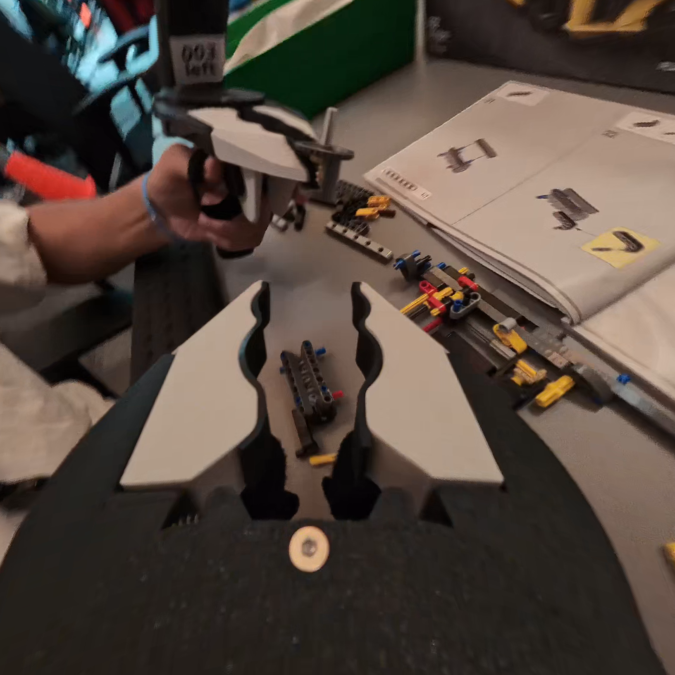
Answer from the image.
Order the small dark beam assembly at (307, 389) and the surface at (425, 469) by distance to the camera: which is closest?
The surface at (425, 469).
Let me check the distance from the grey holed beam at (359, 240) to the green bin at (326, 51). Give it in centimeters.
Approx. 29.4 cm.
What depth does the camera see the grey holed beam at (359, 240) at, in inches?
Approx. 12.4 in.
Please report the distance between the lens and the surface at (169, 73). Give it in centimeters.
Approx. 21.9 cm.
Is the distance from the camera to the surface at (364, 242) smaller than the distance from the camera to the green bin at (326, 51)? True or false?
True.
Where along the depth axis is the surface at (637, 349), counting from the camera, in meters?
Approx. 0.212 m.
